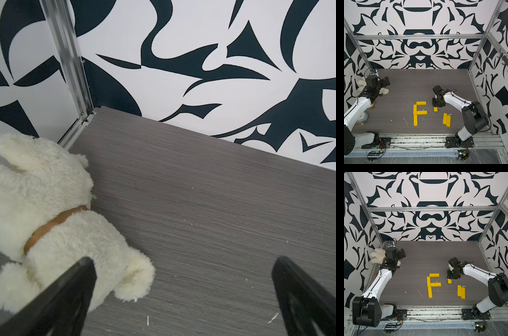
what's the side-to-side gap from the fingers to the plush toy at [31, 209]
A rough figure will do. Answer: left by 7 inches
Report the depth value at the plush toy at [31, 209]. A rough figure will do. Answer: ~9 inches
